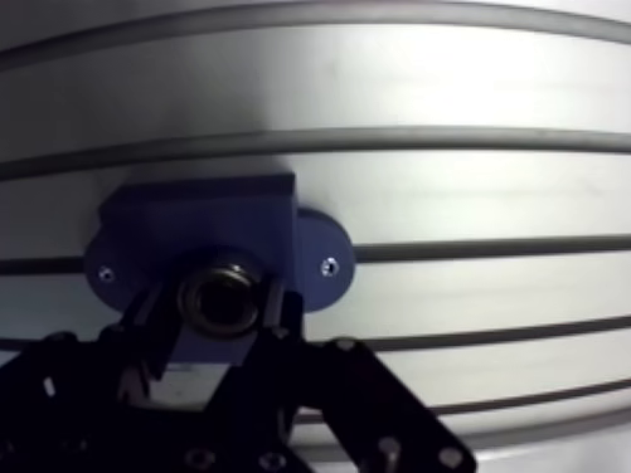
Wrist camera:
How far back from the lens is the spot at (x=233, y=347)?
(A) 12cm (B) 30cm (C) 19cm (D) 48cm
(C)
Give me the range from the camera to the spot at (x=524, y=201).
(A) 31cm (B) 19cm
(B)
In this picture, how far from the camera is the spot at (x=567, y=130)?
(A) 27cm (B) 55cm (C) 38cm (D) 19cm
(D)
Would you say the spot at (x=307, y=189) lies more than 50cm from where the camera is?
(A) No (B) Yes
(A)
